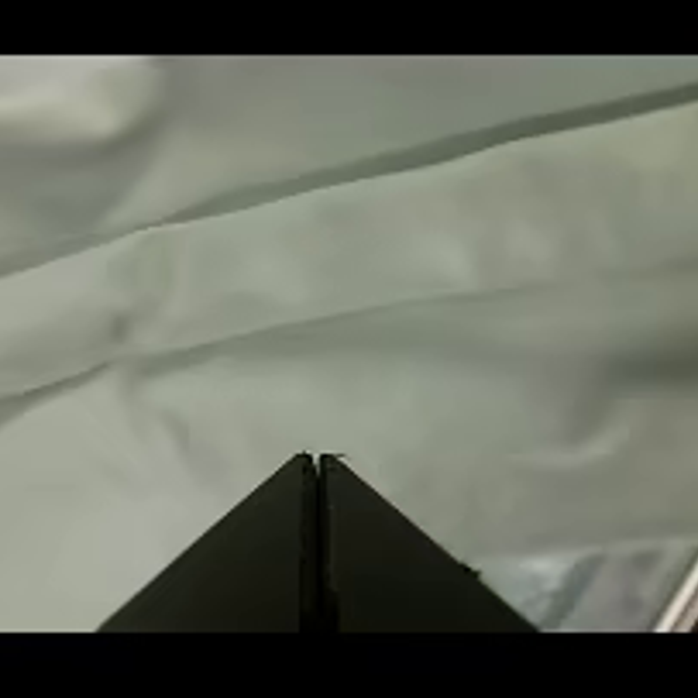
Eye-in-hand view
- The spot at (287,428) is how far from the camera?
A) 0.302 m B) 0.203 m
- A)
- Tell me which of the spot at (32,159) and the spot at (338,393) sits nearer to the lens.
A) the spot at (338,393) B) the spot at (32,159)
- B)
- From where this photo was taken, how far away is the spot at (273,77)?
A) 0.137 m B) 0.299 m
- B)
